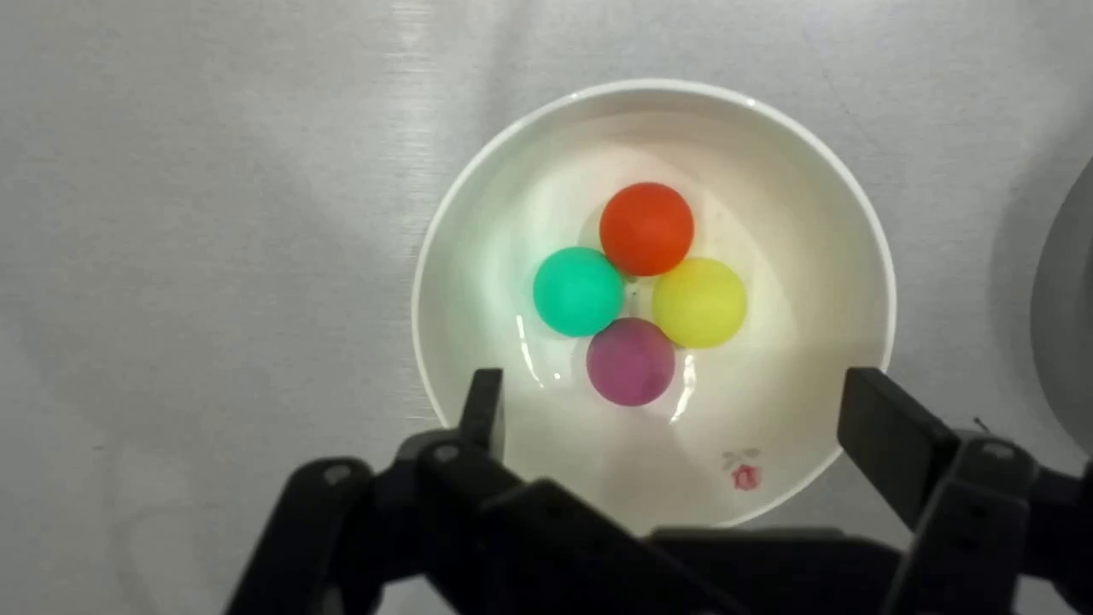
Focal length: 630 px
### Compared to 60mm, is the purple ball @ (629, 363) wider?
No.

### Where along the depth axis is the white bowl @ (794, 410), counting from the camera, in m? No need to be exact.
0.25m.

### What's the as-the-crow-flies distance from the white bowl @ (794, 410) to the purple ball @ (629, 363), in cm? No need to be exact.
7cm.

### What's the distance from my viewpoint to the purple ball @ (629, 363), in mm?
269mm.

